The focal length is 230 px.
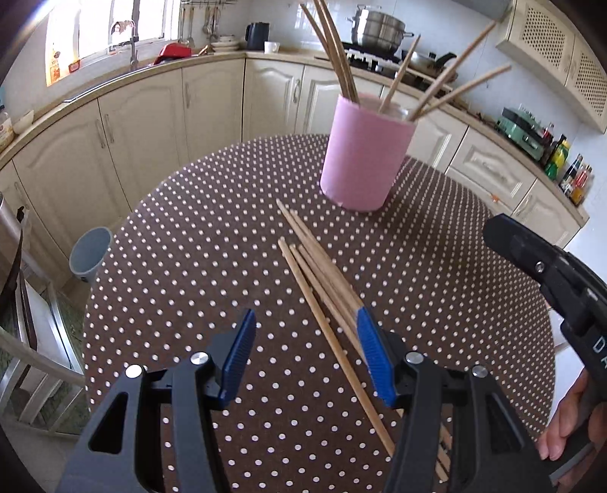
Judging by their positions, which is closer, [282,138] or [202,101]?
[282,138]

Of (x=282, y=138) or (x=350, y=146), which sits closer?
(x=350, y=146)

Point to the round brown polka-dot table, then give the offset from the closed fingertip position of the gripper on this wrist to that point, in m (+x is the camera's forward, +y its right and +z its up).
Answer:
(190, 228), offset (0.065, -0.105, 0.059)

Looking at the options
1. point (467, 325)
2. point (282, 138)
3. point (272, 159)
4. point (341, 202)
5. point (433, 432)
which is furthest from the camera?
point (282, 138)

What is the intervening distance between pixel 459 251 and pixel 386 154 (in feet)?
0.473

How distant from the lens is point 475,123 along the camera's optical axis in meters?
0.659

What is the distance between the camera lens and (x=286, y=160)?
28.7 cm

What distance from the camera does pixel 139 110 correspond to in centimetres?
67.0

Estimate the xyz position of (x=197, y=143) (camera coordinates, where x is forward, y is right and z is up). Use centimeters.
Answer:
(110.3, -60.3, 62.1)

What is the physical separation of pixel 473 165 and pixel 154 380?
1.160 metres

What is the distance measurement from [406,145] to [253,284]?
0.189 m

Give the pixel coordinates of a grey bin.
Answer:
(89, 254)

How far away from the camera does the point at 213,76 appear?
0.886 m

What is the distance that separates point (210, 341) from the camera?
0.141 m

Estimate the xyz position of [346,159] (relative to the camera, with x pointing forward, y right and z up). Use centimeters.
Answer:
(20.6, 3.9, 9.0)

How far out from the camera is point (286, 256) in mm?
191

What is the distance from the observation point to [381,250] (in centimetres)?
21.3

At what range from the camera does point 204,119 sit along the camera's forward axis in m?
1.038

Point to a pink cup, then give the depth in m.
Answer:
[364, 156], 0.195 m

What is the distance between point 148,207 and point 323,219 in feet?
0.606
